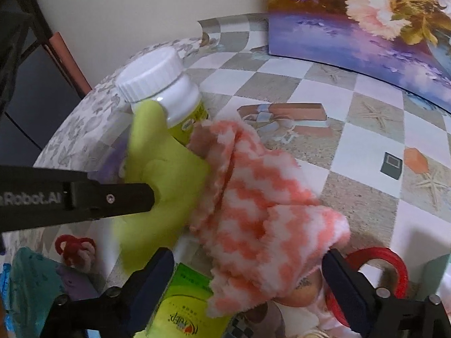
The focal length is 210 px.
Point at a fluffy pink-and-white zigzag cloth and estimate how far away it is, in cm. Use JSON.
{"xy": [274, 233], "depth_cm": 10.4}
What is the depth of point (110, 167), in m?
0.22
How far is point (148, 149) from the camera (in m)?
0.12
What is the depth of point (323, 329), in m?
0.11
